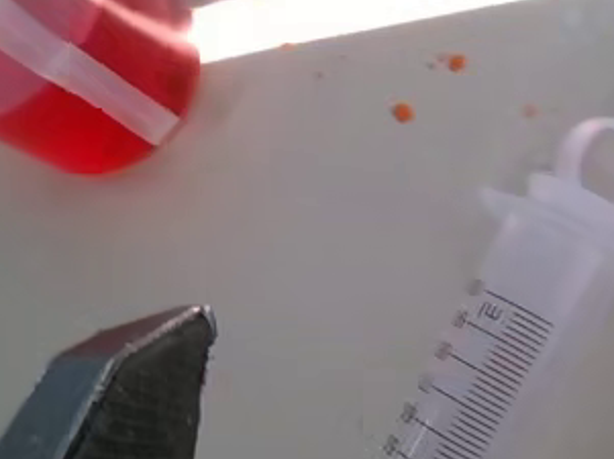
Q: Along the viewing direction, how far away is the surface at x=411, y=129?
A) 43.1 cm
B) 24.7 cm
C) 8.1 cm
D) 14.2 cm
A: B)
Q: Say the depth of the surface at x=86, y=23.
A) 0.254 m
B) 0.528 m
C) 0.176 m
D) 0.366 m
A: A)
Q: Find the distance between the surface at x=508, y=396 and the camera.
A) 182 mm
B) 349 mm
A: A)
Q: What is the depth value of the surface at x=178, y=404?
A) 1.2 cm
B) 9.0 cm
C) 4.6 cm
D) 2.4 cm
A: B)
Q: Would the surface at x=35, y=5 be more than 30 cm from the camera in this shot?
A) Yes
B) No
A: B)
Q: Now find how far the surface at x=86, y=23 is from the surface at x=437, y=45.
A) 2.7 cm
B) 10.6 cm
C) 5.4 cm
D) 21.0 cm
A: B)
